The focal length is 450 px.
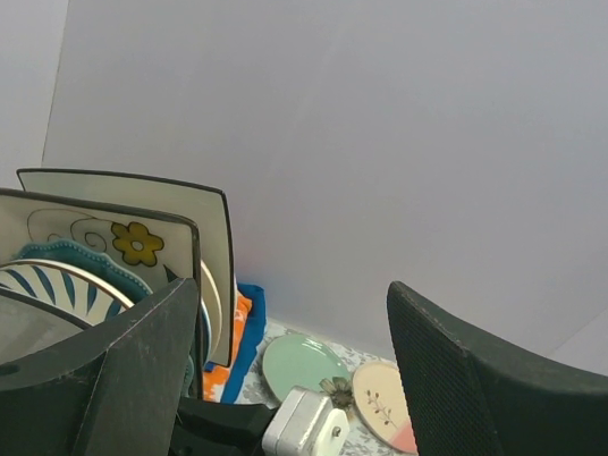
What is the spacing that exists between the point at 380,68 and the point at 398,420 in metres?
0.677

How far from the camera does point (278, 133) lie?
76.8cm

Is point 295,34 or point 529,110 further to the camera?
point 529,110

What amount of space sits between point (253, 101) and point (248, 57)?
0.070 meters

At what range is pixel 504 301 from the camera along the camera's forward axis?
3.235 ft

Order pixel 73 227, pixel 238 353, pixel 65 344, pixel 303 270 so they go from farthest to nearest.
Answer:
pixel 303 270
pixel 238 353
pixel 73 227
pixel 65 344

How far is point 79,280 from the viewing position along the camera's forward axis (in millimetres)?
341

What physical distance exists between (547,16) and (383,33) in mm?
244

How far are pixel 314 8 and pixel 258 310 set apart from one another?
55.3cm

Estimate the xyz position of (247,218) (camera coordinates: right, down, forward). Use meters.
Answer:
(-0.108, -0.018, 0.855)

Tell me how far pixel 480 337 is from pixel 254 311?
2.688 ft

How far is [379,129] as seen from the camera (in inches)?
30.22

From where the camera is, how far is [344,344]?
3.381ft

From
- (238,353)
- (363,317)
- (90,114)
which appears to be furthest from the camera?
(363,317)

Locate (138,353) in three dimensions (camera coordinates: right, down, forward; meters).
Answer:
(-0.036, 0.027, 0.096)

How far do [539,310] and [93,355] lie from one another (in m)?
1.097

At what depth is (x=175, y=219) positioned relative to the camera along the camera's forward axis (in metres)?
0.349

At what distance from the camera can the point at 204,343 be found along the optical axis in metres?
0.415

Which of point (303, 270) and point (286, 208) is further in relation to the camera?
point (303, 270)

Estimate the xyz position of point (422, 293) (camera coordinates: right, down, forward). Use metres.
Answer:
(0.256, 0.141, 0.967)

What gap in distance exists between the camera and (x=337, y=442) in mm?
259

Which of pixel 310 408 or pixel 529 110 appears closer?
pixel 310 408

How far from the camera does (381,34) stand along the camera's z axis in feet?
2.251
